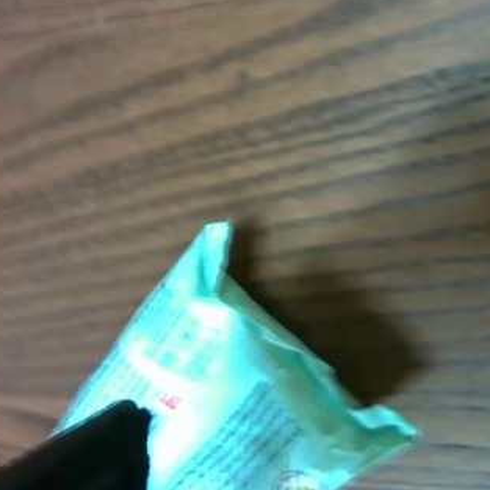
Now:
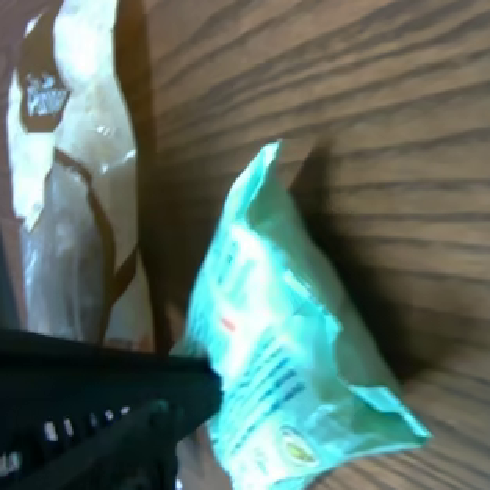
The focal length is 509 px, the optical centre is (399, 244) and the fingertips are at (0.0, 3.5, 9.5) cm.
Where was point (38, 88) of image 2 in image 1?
out of view
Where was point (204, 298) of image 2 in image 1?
[124, 385]
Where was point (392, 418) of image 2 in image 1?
[384, 430]
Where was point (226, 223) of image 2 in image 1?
[176, 301]
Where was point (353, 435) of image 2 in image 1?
[355, 455]
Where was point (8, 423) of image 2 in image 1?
out of view
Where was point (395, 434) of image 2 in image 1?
[389, 441]
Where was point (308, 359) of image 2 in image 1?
[302, 403]
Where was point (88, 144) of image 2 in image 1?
out of view
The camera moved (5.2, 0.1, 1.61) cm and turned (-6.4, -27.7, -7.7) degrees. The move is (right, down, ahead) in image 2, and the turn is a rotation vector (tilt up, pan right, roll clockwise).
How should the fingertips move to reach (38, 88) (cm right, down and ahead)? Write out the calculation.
In image 1: out of view, so can't triangulate
Estimated depth ≈ 23.1 cm
Right of the camera ≈ -16.6 cm
Down from the camera ≈ -7.2 cm
Offset = (right, down, depth) - fingertips = (-16.6, -7.2, 23.1) - (0.0, 3.5, 9.5) = (-16.6, -10.7, 13.6) cm
Between the fingers? no
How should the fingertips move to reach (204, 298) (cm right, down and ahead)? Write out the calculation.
In image 1: (124, 385)
Lens distortion: small
Corrected for the turn = (124, 385) rotated by (6.4, 27.7, 7.7) degrees = (385, 294)
Parallax in x = 385 - 204 = 181 px
Pixels from centre = 385 - 399 = -14 px
Depth = (focal length × move right - pixels from centre × move ahead) / parallax = (509 × 5.2 - (-14) × 1.61) / 181 = (2646.8 - (-22.54)) / 181 = 2669.34 / 181 = 14.7 cm
Right of the camera = (x - centre x) × depth / focal length = (204 - 399) × 14.7 / 509 = -5.6 cm
Down from the camera = (y - centre y) × depth / focal length = (298 - 244) × 14.7 / 509 = 1.6 cm
Offset = (right, down, depth) - fingertips = (-5.6, 1.6, 14.7) - (0.0, 3.5, 9.5) = (-5.6, -1.9, 5.2) cm
Between the fingers? no
